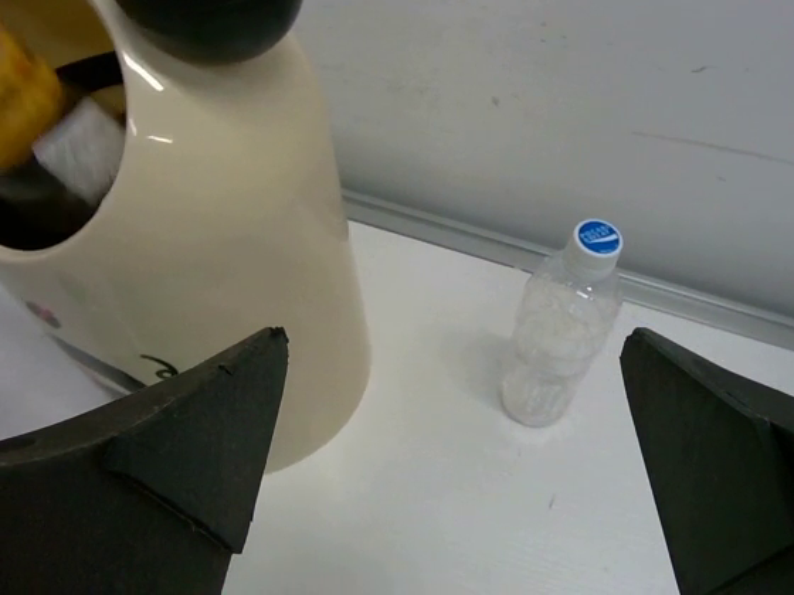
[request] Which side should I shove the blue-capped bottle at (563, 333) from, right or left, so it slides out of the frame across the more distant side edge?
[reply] right
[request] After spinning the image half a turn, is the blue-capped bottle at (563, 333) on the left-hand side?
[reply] yes
